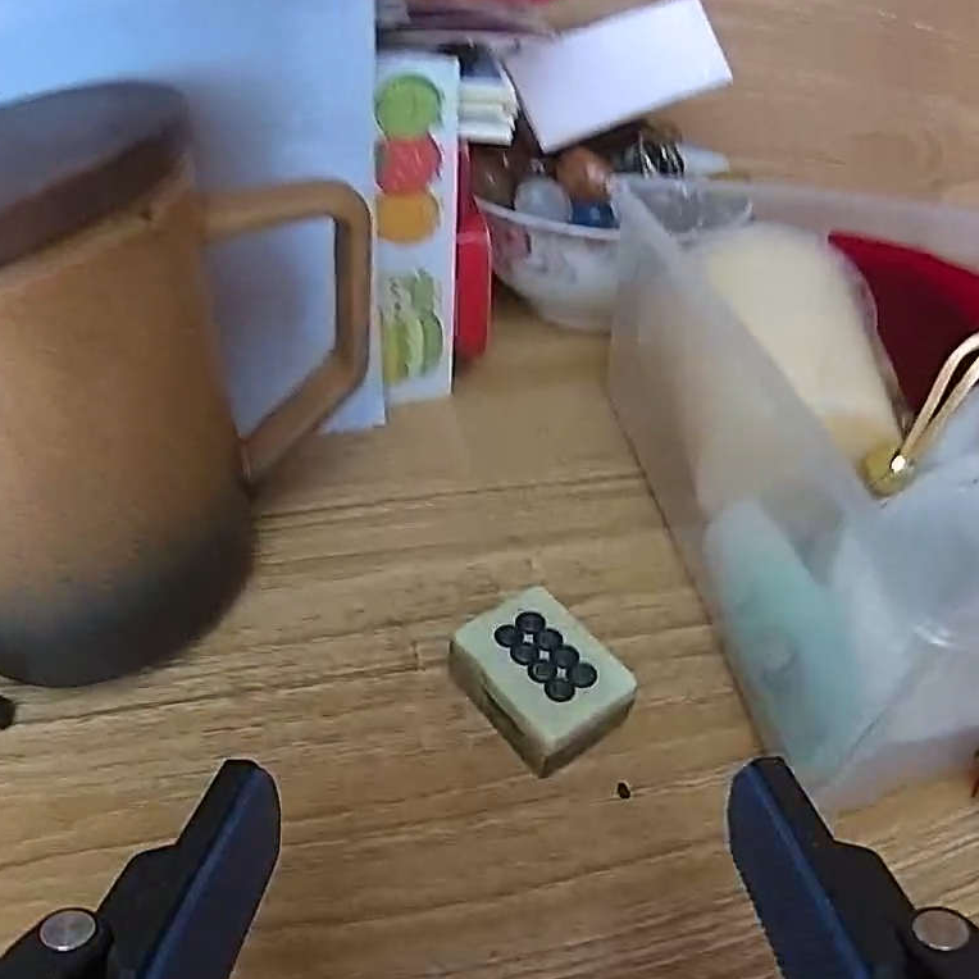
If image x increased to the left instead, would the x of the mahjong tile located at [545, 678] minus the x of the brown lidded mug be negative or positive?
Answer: Negative
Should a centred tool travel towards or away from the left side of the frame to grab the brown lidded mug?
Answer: Towards
